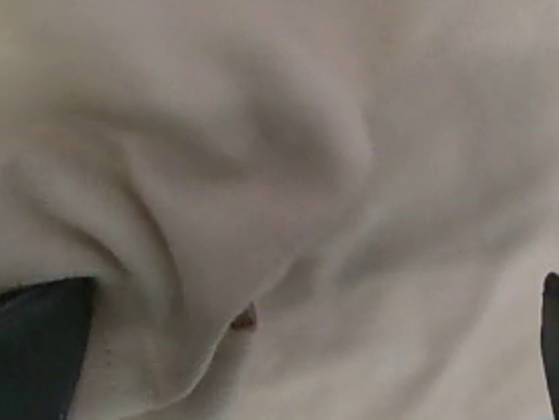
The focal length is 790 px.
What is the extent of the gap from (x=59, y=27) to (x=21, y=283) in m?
0.046

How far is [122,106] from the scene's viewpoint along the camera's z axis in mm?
138

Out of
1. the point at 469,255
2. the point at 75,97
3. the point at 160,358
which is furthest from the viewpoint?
the point at 469,255

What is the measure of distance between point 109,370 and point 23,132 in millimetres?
52

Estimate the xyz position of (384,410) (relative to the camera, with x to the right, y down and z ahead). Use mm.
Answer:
(26, 49, 194)

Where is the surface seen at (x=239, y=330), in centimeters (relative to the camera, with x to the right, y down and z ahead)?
(-0.8, 2.5, 16.9)

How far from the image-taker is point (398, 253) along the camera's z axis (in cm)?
17.5

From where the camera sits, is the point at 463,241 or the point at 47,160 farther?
the point at 463,241

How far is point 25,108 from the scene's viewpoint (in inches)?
5.39

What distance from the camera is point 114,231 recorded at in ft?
0.482

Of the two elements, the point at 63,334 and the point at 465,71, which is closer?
the point at 63,334

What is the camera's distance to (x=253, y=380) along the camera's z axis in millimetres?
177

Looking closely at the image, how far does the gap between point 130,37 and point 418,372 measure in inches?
4.21

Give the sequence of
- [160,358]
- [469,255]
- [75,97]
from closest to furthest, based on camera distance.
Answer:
[75,97] < [160,358] < [469,255]

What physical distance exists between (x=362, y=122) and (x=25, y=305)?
0.232ft

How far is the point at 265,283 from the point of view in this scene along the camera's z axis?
6.25 inches

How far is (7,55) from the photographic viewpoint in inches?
5.21

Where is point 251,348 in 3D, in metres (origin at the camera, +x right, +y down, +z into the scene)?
(-0.006, 0.030, 0.173)

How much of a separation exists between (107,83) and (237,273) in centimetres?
4.4

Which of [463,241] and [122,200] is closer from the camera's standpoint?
[122,200]

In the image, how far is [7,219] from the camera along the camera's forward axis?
0.140m

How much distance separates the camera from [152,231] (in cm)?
15.0
